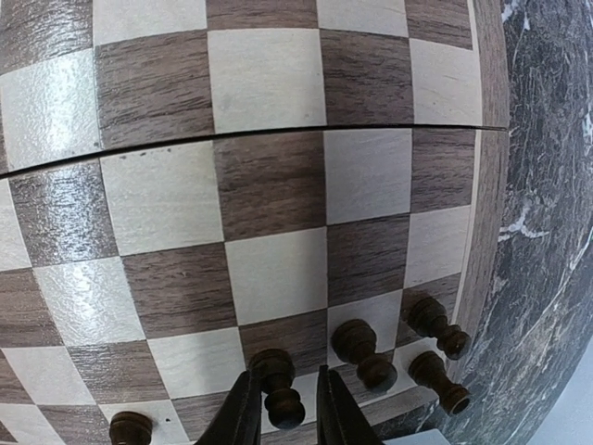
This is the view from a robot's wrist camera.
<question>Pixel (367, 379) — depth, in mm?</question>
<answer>Its depth is about 89 mm.</answer>
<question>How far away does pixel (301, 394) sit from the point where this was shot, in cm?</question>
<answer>I'd estimate 11.5 cm.</answer>
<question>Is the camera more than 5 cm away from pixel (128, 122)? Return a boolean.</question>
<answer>true</answer>
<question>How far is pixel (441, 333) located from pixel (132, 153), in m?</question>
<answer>They're about 0.116 m apart.</answer>
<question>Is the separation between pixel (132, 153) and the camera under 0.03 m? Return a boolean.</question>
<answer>false</answer>
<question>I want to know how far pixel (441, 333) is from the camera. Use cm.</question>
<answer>Approximately 10.3 cm.</answer>
